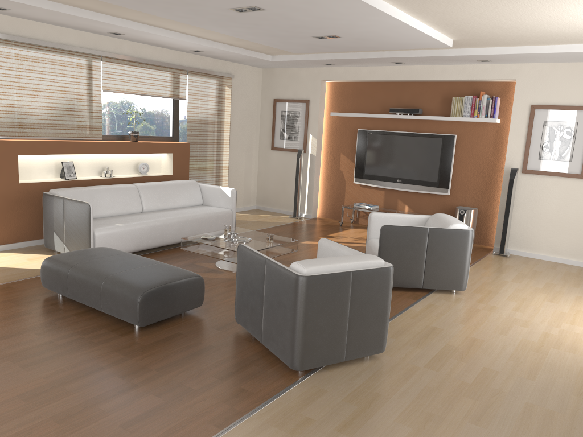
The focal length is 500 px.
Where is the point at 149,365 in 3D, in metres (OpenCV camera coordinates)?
(-0.89, 0.92, 3.17)

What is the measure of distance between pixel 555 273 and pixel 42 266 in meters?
5.51

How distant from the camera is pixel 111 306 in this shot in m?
3.72

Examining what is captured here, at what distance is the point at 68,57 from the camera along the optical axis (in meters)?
5.94

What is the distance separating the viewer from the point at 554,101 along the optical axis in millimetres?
6378

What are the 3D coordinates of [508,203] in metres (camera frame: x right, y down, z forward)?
(2.84, -0.19, 6.61)

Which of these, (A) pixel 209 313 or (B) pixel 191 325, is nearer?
(B) pixel 191 325

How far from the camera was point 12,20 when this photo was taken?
17.7ft

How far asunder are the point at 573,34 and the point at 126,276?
4804mm

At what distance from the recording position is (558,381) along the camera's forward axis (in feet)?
10.8

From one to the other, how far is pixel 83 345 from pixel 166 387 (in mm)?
833

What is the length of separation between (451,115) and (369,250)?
2.95 m

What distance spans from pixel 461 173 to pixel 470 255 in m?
2.81

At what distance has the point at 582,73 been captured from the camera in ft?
20.3

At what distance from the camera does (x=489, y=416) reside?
9.26 ft

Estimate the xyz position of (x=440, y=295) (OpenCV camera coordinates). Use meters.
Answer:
(1.45, 0.75, 4.91)

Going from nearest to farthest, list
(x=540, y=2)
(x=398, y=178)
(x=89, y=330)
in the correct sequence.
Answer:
1. (x=89, y=330)
2. (x=540, y=2)
3. (x=398, y=178)

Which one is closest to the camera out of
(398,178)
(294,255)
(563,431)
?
(563,431)

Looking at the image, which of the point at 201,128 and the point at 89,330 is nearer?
the point at 89,330

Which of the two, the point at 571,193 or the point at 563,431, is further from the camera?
the point at 571,193

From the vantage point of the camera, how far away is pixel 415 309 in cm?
448

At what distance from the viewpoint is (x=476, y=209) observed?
23.5 ft

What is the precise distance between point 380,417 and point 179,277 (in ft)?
6.10
